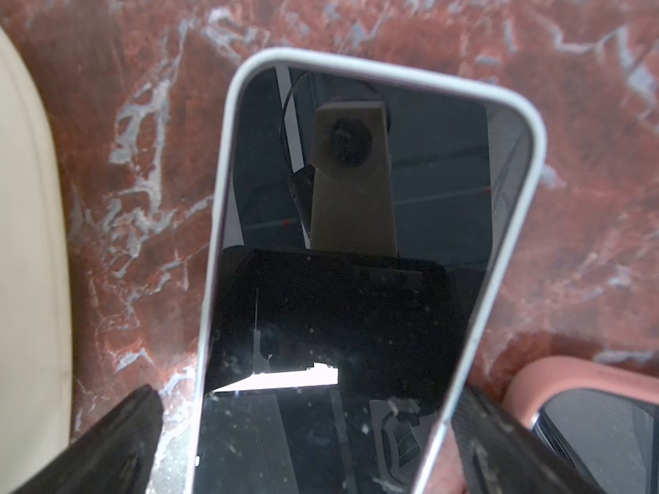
The Euclidean distance from the gripper fingertips to the white-cased phone near [351, 184] is 6.2 cm.
The TCP must translate sideways to align with the pink case near [635, 420], by 9.0 cm right.
